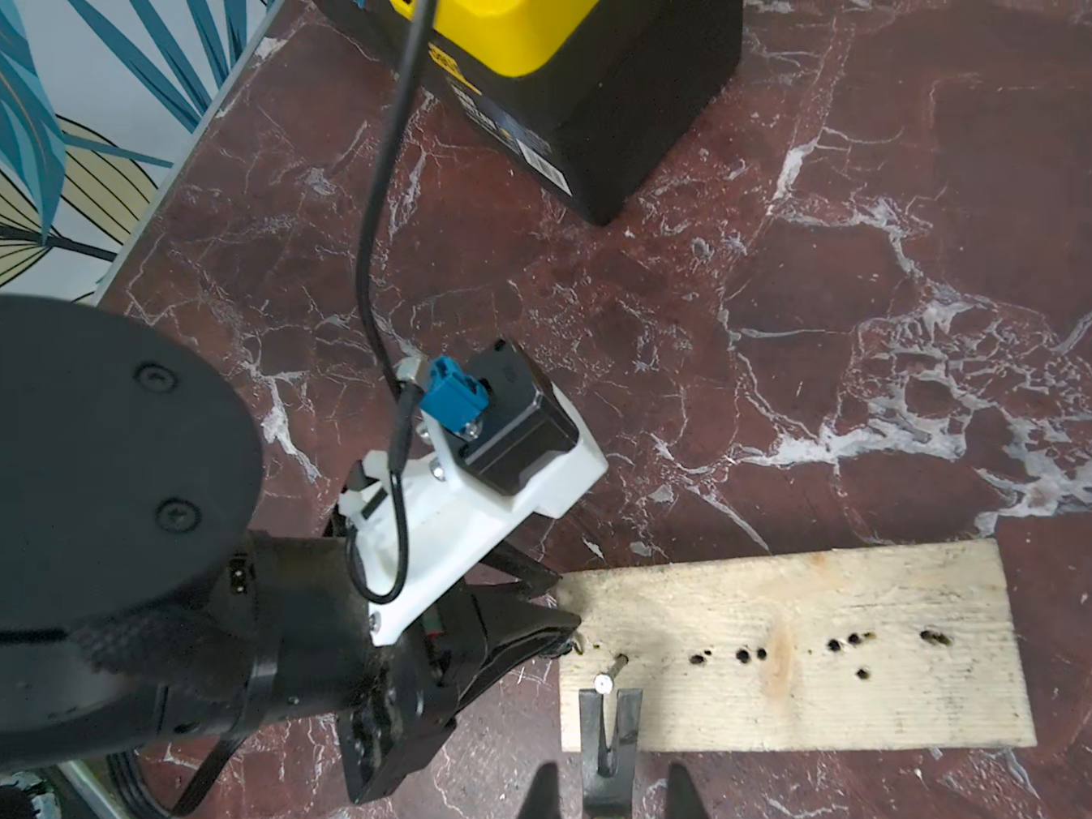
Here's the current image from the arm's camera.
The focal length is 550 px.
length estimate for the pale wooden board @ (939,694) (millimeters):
196
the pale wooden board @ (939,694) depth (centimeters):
23.0
